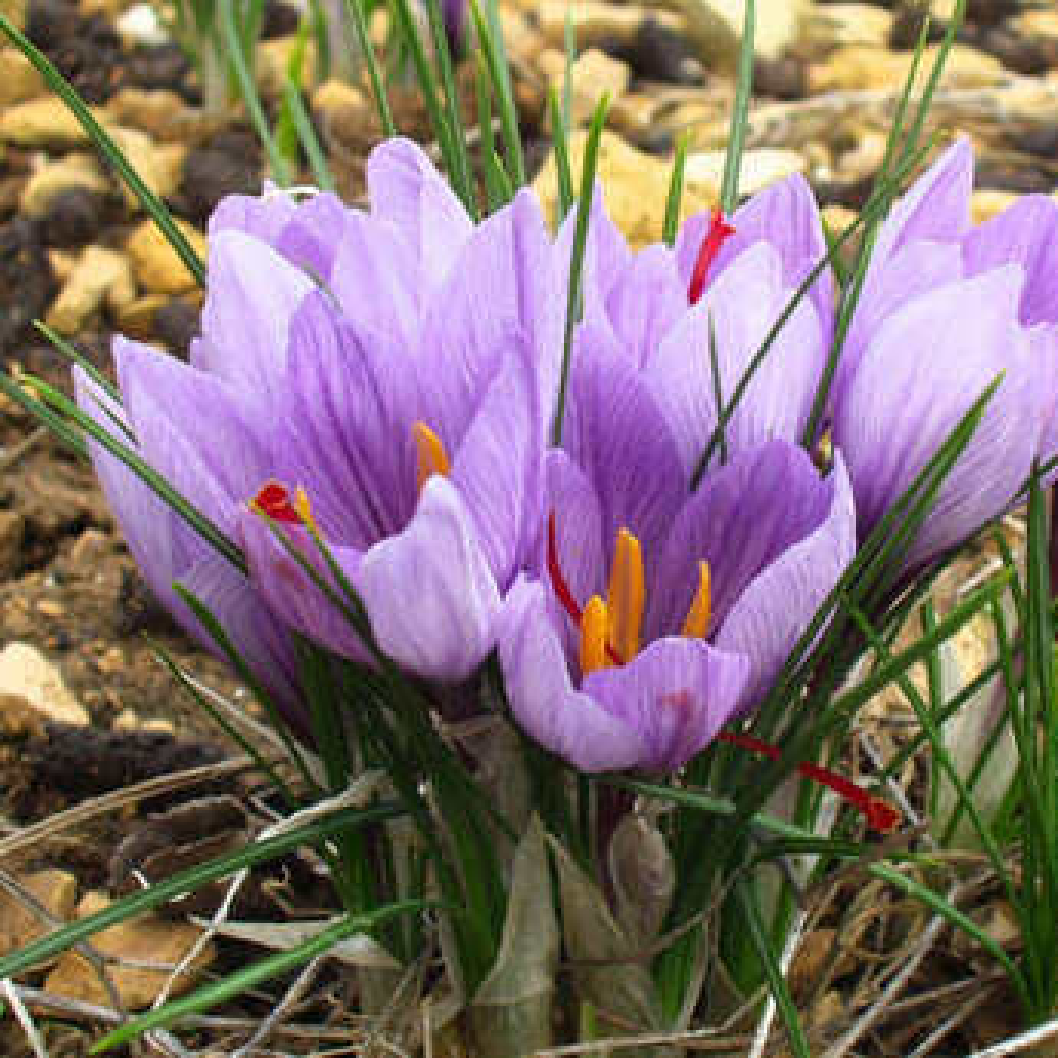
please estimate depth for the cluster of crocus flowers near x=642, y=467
The cluster of crocus flowers near x=642, y=467 sits 26.5cm from the camera.
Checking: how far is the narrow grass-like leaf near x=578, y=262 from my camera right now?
The narrow grass-like leaf near x=578, y=262 lies at roughly 25.6cm from the camera.
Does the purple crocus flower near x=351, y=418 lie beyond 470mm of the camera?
nope
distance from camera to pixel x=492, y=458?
Along the camera's viewing axis, pixel x=492, y=458 is 24.8cm out.
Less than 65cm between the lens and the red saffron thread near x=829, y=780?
yep
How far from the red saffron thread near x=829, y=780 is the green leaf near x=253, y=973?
The direct distance between the green leaf near x=253, y=973 and the red saffron thread near x=829, y=780 works out to 5.9cm.
